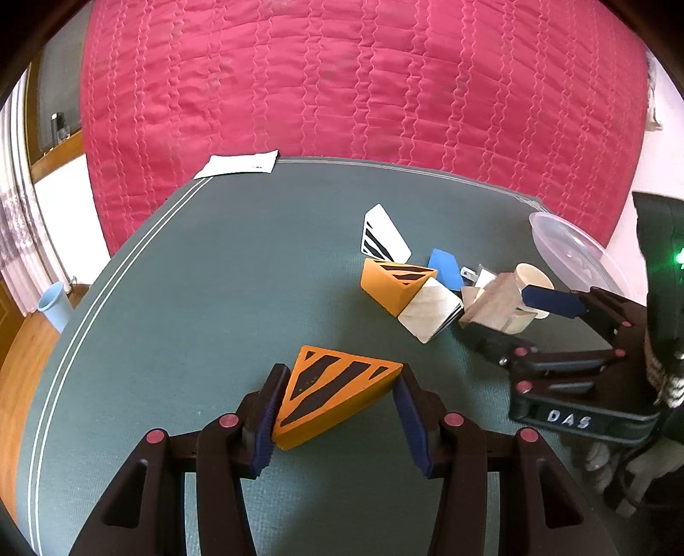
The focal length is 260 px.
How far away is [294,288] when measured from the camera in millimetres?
209

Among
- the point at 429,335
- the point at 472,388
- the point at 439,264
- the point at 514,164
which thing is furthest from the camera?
the point at 514,164

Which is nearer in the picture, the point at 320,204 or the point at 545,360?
the point at 545,360

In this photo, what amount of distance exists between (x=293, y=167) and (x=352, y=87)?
203 mm

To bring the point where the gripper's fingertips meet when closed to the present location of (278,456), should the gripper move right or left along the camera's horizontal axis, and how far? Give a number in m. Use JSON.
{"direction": "left", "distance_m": 0.034}

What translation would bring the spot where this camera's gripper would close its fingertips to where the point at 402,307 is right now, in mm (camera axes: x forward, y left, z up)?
(58, -43, 30)

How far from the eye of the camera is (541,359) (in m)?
0.098

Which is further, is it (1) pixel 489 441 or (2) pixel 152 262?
(2) pixel 152 262

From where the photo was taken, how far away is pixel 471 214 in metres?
0.351

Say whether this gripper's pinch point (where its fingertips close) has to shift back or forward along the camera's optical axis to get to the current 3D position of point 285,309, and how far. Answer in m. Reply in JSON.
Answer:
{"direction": "forward", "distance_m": 0.062}

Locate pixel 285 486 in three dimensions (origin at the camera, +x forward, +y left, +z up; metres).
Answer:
(0.108, 0.030, -0.095)

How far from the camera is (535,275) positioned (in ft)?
0.715

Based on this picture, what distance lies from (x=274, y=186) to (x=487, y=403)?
372 millimetres

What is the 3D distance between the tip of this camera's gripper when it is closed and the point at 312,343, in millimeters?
49

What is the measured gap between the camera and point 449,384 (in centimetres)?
15.8

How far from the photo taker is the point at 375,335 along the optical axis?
0.183 meters

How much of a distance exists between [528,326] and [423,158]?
1.411 feet

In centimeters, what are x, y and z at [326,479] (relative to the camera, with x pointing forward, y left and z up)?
(11.3, 0.9, -9.3)

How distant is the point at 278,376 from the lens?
0.100 meters

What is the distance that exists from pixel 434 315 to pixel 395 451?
3.82 inches

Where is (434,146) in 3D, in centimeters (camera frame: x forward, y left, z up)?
(46.3, -19.1, 32.4)

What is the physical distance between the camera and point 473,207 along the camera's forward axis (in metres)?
0.375

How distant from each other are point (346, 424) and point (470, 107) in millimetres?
599

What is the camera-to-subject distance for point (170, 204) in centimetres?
31.1

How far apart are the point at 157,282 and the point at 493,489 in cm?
30.5

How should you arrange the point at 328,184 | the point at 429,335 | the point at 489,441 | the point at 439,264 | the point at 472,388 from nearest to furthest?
1. the point at 489,441
2. the point at 472,388
3. the point at 429,335
4. the point at 439,264
5. the point at 328,184

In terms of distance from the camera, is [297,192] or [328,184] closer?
[297,192]
